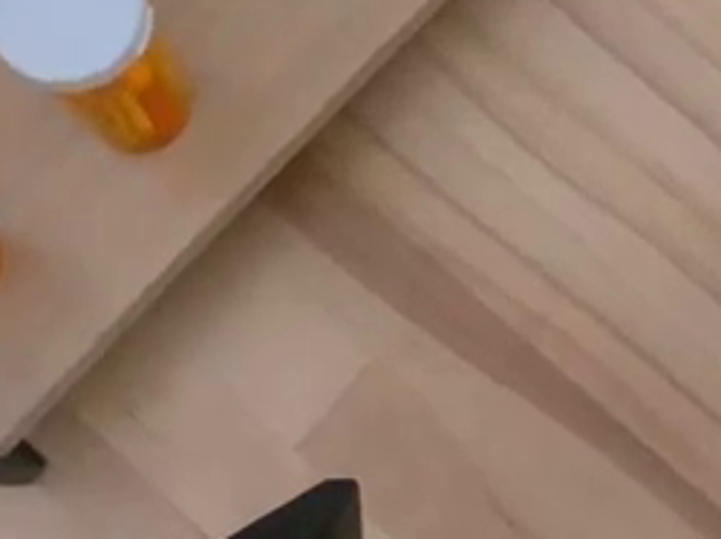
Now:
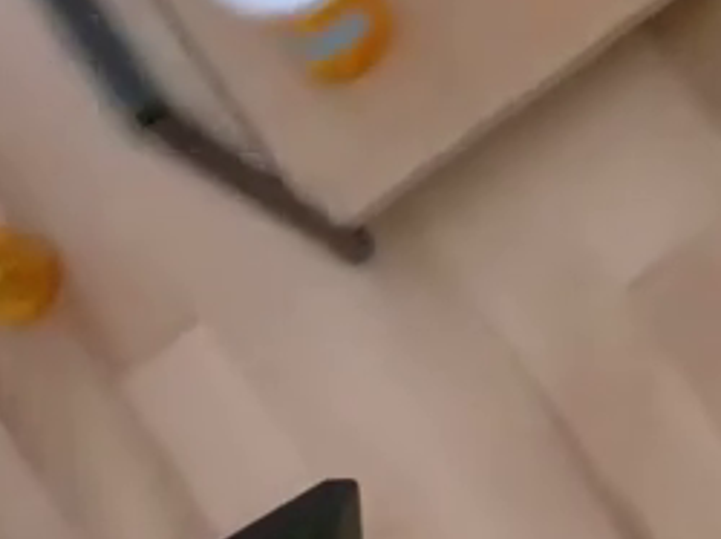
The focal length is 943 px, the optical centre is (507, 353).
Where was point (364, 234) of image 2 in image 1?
[31, 451]
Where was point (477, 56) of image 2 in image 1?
[91, 263]
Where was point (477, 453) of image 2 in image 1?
out of view
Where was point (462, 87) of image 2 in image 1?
[82, 296]
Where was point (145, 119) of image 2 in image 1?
out of view
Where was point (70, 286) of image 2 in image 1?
out of view
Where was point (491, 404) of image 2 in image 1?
out of view
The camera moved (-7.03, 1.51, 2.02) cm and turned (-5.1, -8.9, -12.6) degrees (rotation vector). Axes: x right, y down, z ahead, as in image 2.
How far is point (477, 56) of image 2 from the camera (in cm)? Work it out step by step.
Match in image 1: (91, 263)
Lens distortion: small
Corrected for the turn = (91, 263) rotated by (5.1, 8.9, 12.6) degrees = (287, 114)
Shift in x = 287 − 477 = -190 px
Pixels from centre = 287 − 507 = -220 px
Depth = (focal length × move right − pixels from centre × move ahead) / shift = (943 × (-7.03) − (-220) × 2.02) / (-190) = (-6629.29 − (-444.4)) / (-190) = -6184.89 / (-190) = 32.6 cm
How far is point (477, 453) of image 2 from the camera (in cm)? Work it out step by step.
Match in image 1: out of view, so can't triangulate
Depth by eye ≈ 35.9 cm
